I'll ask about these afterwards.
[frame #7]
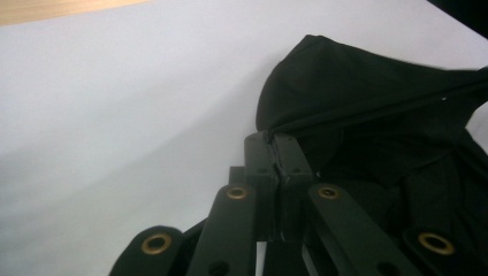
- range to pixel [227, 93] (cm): 23.7
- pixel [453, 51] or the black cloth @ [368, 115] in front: black cloth @ [368, 115]
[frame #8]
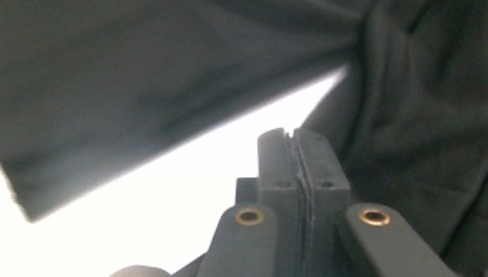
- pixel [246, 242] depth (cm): 6.3
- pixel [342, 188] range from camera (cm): 7.5
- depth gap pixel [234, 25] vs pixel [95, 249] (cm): 3.3
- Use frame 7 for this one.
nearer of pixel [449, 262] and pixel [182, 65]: pixel [449, 262]
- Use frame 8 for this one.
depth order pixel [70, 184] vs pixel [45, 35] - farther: pixel [45, 35]
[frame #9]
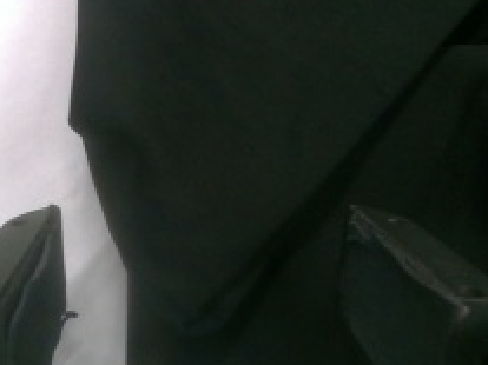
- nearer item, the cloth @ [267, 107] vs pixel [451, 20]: cloth @ [267, 107]
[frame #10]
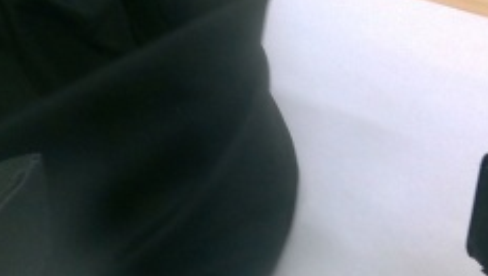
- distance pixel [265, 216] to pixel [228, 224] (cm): 1.7
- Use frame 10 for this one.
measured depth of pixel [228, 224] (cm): 18.1
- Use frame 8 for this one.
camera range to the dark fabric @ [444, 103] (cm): 12.1
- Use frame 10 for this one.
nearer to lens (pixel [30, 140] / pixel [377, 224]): pixel [30, 140]
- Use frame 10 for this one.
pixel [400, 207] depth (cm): 19.8
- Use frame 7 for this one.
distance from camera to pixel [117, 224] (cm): 16.0
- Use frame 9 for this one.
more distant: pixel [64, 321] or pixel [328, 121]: pixel [328, 121]
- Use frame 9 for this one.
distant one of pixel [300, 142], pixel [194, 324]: pixel [300, 142]
